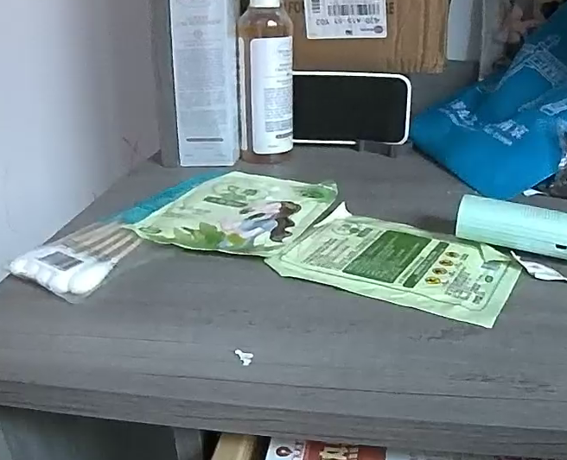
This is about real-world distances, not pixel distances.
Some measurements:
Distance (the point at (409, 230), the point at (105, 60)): 505 mm
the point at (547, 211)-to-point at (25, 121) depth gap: 434 mm
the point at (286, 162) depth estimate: 560 mm
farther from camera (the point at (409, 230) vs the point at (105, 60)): The point at (105, 60)
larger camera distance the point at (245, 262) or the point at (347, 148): The point at (347, 148)
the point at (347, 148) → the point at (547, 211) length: 258 mm
